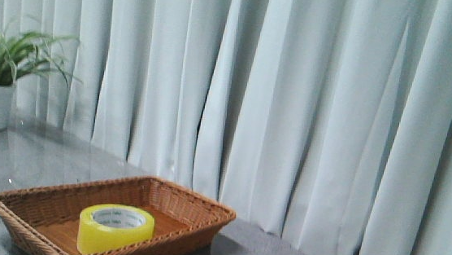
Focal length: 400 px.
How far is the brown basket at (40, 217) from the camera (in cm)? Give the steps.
True size ≈ 33.3 cm
Edges: (15, 242), (233, 219)
Size in the image = sqrt((233 - 15)^2 + (242 - 219)^2) = 219 px
Distance from the camera = focal length * true size / size in the image = 400 * 33.3 / 219 = 60.8 cm
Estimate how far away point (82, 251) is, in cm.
57.9
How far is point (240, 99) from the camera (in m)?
0.866
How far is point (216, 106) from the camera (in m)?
0.881
